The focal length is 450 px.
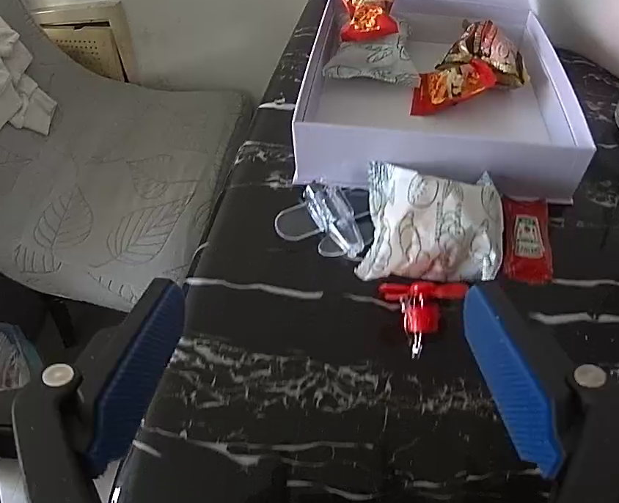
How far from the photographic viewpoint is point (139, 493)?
0.733ft

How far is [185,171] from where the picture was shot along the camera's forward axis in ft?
2.46

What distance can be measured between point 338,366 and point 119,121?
75.6cm

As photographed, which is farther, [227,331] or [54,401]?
[227,331]

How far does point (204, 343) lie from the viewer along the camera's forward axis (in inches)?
10.92

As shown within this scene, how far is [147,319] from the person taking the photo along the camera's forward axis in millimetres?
97

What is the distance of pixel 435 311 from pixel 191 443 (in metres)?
0.16

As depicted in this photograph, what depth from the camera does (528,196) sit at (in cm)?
31.7

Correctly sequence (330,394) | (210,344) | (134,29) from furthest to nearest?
(134,29) → (210,344) → (330,394)

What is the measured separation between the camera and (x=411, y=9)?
16.36 inches

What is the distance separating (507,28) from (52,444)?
51.1 centimetres

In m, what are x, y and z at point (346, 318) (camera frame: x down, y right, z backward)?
(0.043, 0.023, -0.283)

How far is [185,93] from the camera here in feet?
2.87

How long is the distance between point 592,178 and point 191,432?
14.23 inches

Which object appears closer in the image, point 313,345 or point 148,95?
point 313,345

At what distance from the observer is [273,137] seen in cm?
37.7

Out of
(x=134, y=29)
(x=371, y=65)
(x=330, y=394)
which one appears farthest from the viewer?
(x=134, y=29)

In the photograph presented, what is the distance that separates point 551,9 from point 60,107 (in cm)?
86.3

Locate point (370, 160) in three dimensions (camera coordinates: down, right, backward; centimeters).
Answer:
(-6.4, 4.3, -31.3)

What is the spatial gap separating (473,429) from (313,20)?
18.33 inches

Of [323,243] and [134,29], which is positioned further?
[134,29]

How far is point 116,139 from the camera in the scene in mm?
796

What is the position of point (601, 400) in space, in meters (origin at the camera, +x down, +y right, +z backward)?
(0.030, 0.052, -0.067)
